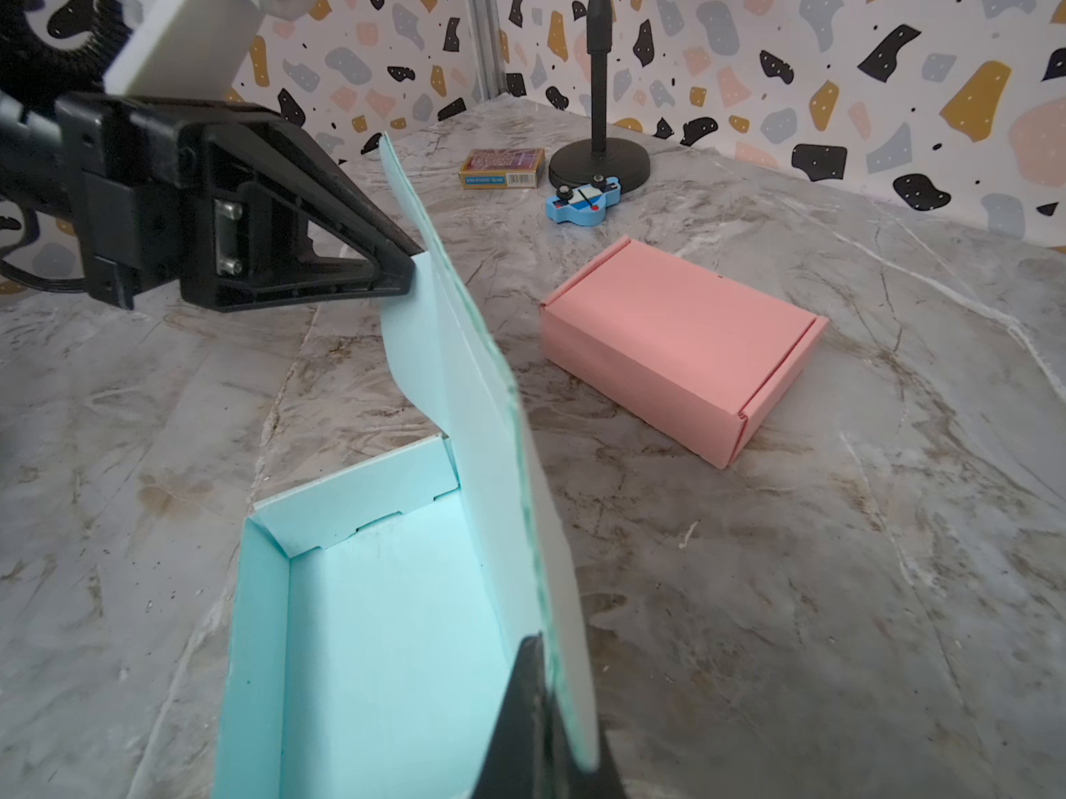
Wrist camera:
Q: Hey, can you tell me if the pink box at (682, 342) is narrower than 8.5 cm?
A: no
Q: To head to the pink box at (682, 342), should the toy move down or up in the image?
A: down
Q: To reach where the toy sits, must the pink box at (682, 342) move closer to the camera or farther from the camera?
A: farther
